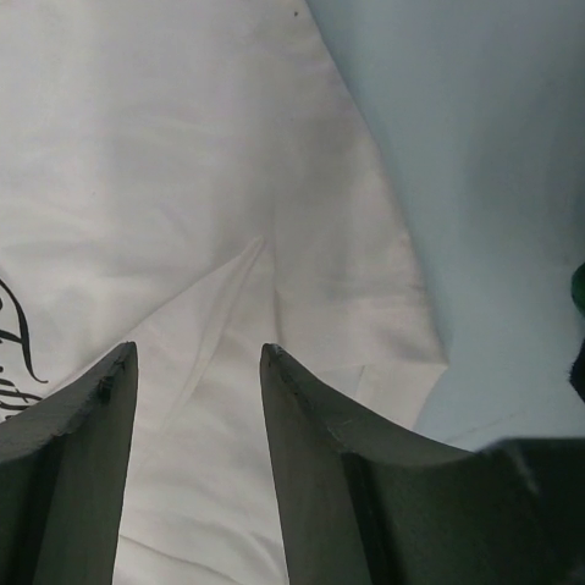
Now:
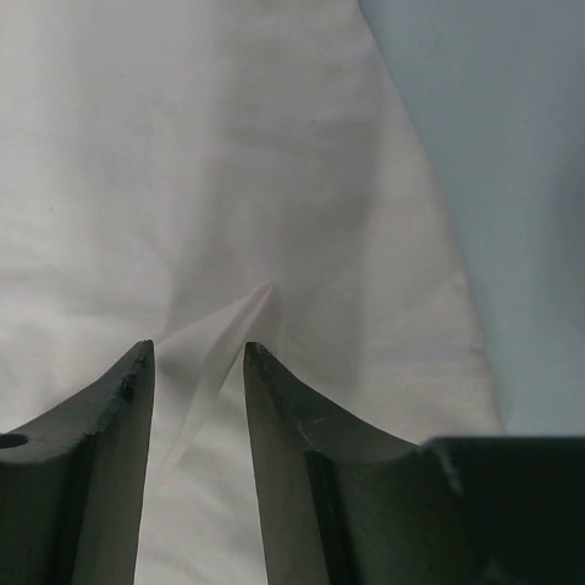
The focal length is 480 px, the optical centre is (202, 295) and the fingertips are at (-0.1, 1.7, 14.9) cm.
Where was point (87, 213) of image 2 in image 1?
[121, 195]
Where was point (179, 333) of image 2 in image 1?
[191, 287]
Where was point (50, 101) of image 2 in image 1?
[96, 111]
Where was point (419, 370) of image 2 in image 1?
[376, 303]
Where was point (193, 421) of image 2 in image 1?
[204, 360]
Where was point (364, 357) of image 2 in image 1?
[334, 295]
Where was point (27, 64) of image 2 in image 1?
[79, 82]
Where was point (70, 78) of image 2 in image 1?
[111, 93]
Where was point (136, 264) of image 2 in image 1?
[159, 234]
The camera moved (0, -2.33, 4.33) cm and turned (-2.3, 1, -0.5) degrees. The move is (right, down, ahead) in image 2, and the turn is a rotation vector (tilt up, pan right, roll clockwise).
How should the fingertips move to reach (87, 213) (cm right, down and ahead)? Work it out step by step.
Match in image 1: (121, 195)
Lens distortion: small
With the camera's turn undone = (121, 195) rotated by (2.3, -1, 0.5) degrees = (113, 174)
Disparity in y = 174 − 213 = -39 px
Pixels from centre = 174 − 295 = -121 px
Depth = (focal length × move down − pixels from centre × move ahead) / disparity = (480 × (-2.33) − (-121) × 4.33) / (-39) = (-1118.4 − (-523.93)) / (-39) = -594.47 / (-39) = 15.2 cm
Right of the camera = (x − centre x) × depth / focal length = (87 − 202) × 15.2 / 480 = -3.6 cm
Down from the camera = (y − centre y) × depth / focal length = (213 − 295) × 15.2 / 480 = -2.6 cm
Offset = (right, down, depth) − fingertips = (-3.6, -2.6, 15.2) − (-0.1, 1.7, 14.9) = (-3.5, -4.3, 0.3) cm
Is that point where the fingertips would close? no
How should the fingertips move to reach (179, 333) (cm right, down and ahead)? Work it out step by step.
Match in image 1: (191, 287)
Lens distortion: small
With the camera's turn undone = (191, 287) rotated by (2.3, -1, 0.5) degrees = (183, 268)
Disparity in y = 268 − 333 = -65 px
Pixels from centre = 268 − 295 = -27 px
Depth = (focal length × move down − pixels from centre × move ahead) / disparity = (480 × (-2.33) − (-27) × 4.33) / (-65) = (-1118.4 − (-116.91)) / (-65) = -1001.49 / (-65) = 15.4 cm
Right of the camera = (x − centre x) × depth / focal length = (179 − 202) × 15.4 / 480 = -0.7 cm
Down from the camera = (y − centre y) × depth / focal length = (333 − 295) × 15.4 / 480 = 1.2 cm
Offset = (right, down, depth) − fingertips = (-0.7, 1.2, 15.4) − (-0.1, 1.7, 14.9) = (-0.6, -0.5, 0.5) cm
Is that point where the fingertips would close? maybe
